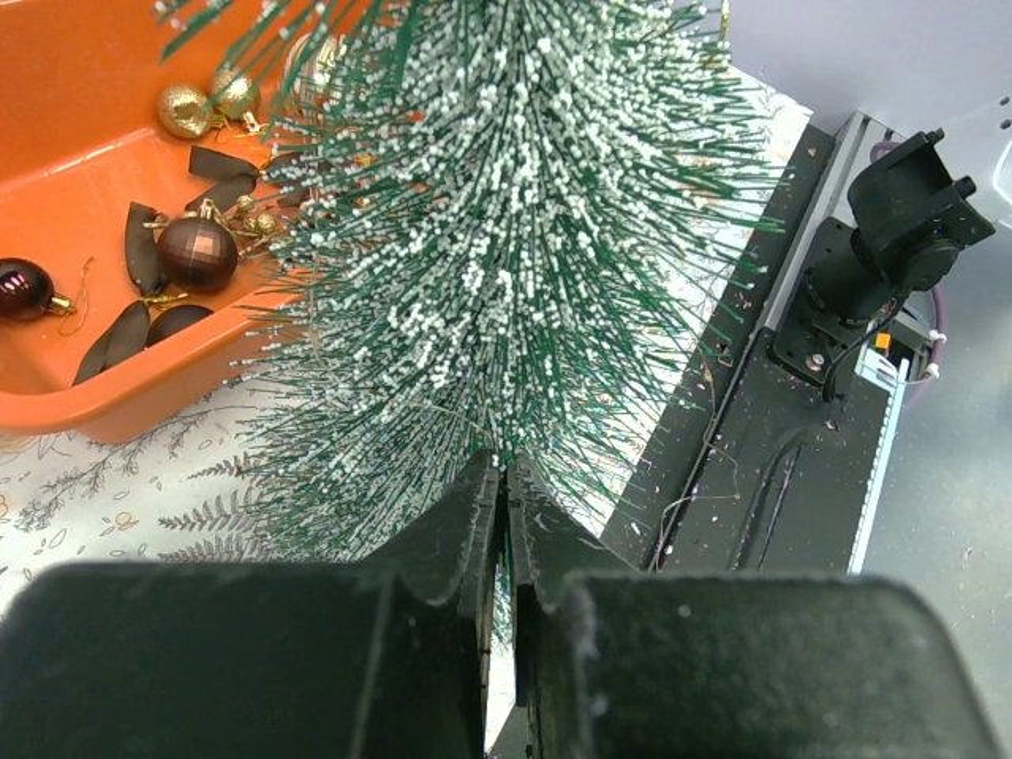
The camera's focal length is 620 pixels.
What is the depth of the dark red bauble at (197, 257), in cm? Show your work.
Actual size ≈ 4.6 cm
Edges: (197, 217), (197, 290)
Apparent size = 290 - 217 = 73 px
Distance from the camera = focal length * actual size / apparent size = 620 * 4.6 / 73 = 39.1 cm
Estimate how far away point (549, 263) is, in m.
0.125
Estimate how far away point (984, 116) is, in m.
0.397
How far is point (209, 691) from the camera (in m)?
0.031
